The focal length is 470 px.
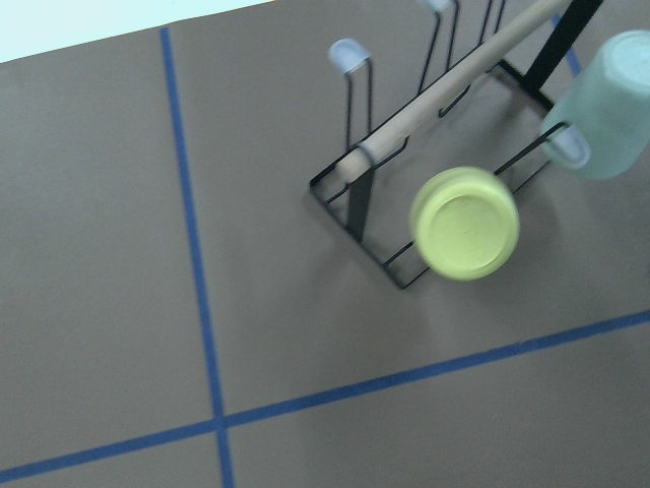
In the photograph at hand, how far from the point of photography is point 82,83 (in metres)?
0.47

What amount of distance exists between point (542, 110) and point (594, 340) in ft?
0.74

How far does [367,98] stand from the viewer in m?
0.47

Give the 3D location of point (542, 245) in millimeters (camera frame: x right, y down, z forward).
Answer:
(199, -1, 433)

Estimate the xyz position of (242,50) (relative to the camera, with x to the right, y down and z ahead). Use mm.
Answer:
(-85, -200, 481)

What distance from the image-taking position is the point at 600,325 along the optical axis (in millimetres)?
416

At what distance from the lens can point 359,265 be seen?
42.1 centimetres

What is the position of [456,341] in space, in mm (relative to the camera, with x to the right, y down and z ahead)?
(114, 82, 410)

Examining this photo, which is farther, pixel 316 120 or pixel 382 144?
pixel 316 120

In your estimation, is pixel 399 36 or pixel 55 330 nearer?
pixel 55 330

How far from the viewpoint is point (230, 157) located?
448 millimetres

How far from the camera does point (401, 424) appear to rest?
15.45 inches

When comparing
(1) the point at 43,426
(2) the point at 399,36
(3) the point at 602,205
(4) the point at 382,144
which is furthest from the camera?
(2) the point at 399,36

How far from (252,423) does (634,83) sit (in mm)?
374

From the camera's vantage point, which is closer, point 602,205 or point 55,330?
point 55,330

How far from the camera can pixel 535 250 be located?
0.43 meters

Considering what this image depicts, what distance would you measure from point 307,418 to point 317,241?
0.15 m

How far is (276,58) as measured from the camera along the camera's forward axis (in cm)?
47.9

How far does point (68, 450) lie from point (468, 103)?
47.5 centimetres

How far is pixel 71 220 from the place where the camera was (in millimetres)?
429

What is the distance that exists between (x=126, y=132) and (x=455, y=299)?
34.5 cm

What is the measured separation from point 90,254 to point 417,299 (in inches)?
11.60

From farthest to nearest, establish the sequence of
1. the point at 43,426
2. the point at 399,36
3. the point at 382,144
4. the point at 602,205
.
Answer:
the point at 399,36 → the point at 602,205 → the point at 43,426 → the point at 382,144
